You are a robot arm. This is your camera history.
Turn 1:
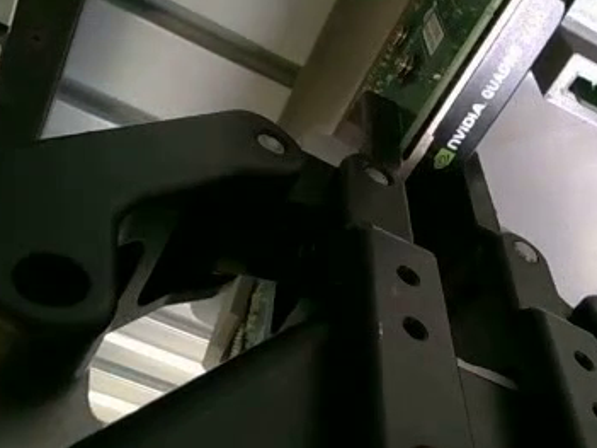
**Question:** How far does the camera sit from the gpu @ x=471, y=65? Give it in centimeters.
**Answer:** 12.4cm

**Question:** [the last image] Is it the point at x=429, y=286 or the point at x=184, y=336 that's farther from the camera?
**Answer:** The point at x=184, y=336

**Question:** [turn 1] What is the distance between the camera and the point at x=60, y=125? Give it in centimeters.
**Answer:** 23.0cm

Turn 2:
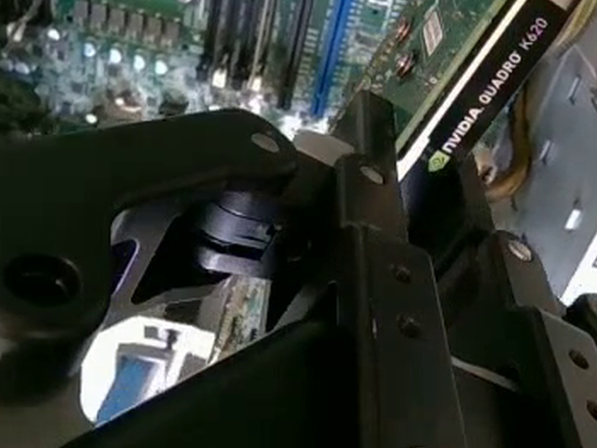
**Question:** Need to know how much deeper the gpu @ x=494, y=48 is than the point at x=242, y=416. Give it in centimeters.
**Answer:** 4.7cm

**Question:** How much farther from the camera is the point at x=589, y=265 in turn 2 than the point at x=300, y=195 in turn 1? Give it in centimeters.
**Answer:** 17.0cm

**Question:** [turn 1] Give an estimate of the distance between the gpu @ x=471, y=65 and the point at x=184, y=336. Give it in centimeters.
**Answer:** 19.4cm

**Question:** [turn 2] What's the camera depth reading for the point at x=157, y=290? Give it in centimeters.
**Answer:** 10.1cm

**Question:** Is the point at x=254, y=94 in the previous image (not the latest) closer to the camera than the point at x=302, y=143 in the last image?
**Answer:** No

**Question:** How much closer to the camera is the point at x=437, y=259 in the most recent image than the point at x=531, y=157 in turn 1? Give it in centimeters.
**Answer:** 8.0cm

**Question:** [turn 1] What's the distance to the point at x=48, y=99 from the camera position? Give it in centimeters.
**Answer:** 20.3cm

